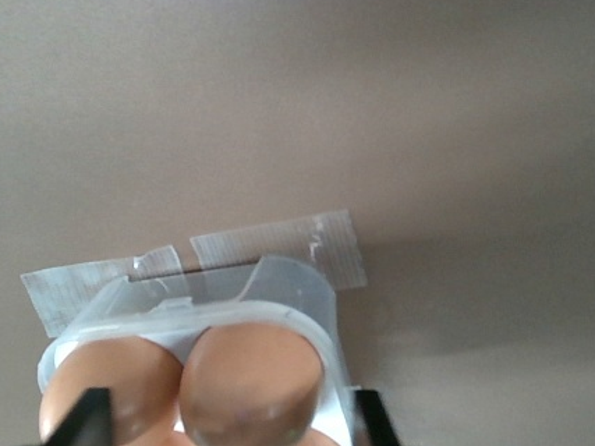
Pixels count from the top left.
In this image, the depth of the box at [301, 291] is roughly 17 cm.
The z-distance from the camera to the surface at [94, 87] is 17 cm.
The distance from the camera to the surface at [124, 35] comes out to 16 cm.
The surface at [417, 351] appears at a camera distance of 20 cm.
A straight line from the surface at [418, 173] to the surface at [124, 35] would be 10 cm long.
The z-distance from the camera to the surface at [456, 258] is 18 cm.
The surface at [445, 121] sits 16 cm from the camera.
In camera coordinates, the surface at [591, 435] has a depth of 21 cm.
